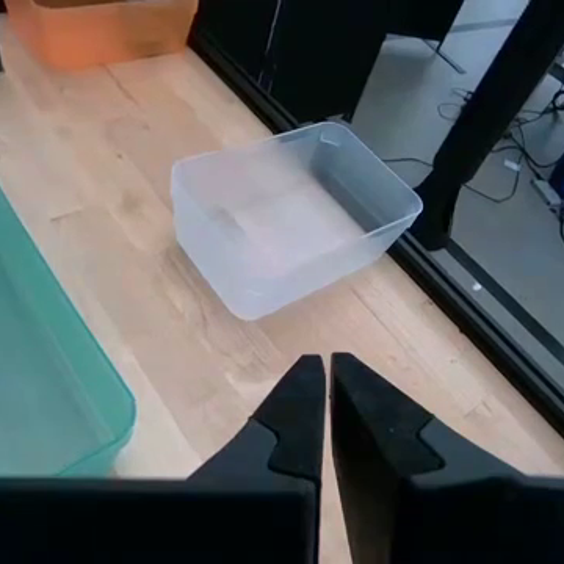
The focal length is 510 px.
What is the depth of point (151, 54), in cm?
57.3
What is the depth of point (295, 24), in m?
1.597
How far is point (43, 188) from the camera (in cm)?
42.3
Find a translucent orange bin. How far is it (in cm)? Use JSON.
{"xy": [82, 33], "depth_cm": 50.6}
